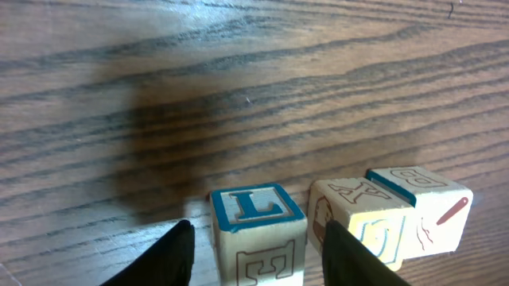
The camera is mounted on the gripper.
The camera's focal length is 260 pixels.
I need to know whether the lettered block located at (x=348, y=201) is less than 6cm from the hand's fingertips. True or false?
true
